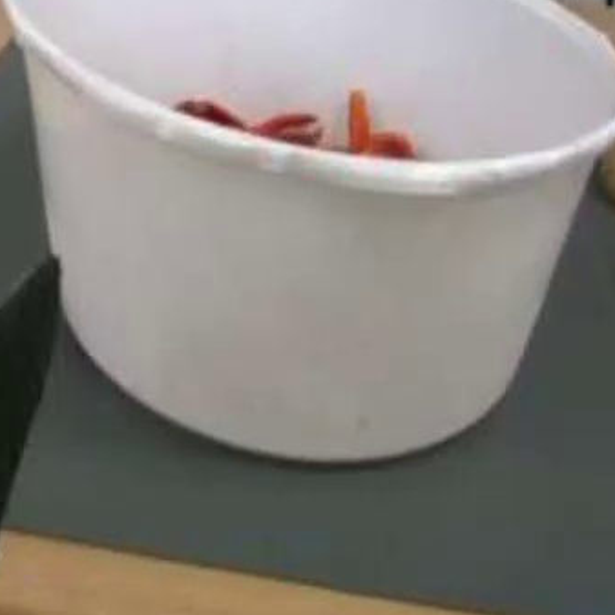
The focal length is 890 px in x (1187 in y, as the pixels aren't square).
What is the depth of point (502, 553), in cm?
27.6
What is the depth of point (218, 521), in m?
0.268
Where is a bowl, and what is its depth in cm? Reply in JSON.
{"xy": [312, 166], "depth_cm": 22.5}
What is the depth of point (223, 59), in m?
0.419
